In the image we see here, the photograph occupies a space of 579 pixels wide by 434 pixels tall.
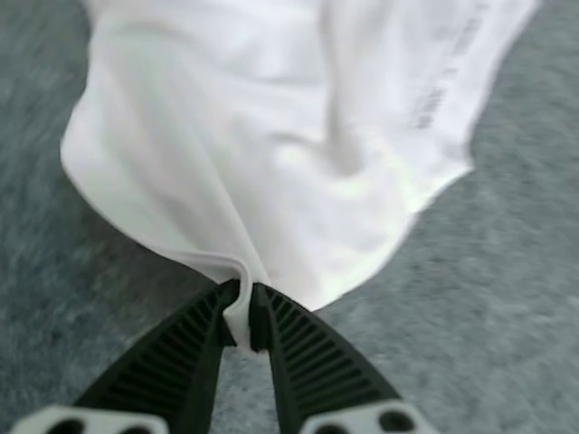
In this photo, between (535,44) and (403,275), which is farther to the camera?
(535,44)

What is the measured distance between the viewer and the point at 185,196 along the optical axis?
0.137m

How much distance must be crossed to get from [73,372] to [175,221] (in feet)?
0.191

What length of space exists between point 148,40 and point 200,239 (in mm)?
74

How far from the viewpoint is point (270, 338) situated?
107 millimetres

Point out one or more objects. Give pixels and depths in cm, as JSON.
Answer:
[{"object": "white T-shirt", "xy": [272, 136], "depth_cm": 14.7}]

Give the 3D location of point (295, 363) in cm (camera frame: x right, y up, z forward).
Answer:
(0.3, -3.4, 9.3)

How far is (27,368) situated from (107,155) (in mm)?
72

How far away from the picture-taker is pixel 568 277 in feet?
0.627

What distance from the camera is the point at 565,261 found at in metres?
0.193

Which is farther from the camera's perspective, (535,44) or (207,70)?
(535,44)

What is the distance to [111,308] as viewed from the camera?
0.139m

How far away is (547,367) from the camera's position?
0.178 metres

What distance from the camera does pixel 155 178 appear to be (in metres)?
0.139

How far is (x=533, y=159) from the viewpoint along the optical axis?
200mm

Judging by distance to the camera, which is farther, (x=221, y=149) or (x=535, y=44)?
(x=535, y=44)

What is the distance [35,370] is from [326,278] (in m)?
0.097

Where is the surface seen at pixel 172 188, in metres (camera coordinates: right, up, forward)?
(-0.037, 0.008, 0.138)
